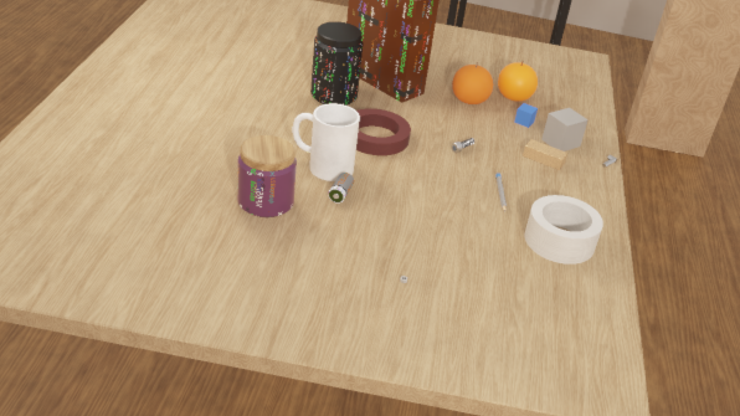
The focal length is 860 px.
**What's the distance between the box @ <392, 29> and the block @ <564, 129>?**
0.35 m.

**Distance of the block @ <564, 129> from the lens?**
1.50 m.

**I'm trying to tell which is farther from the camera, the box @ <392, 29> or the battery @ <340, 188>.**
The box.

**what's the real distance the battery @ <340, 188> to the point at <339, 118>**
0.13 m.

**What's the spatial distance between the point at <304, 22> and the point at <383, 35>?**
0.32 m.

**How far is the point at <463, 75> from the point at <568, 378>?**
0.70 m.

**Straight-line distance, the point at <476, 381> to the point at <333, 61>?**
0.68 m.

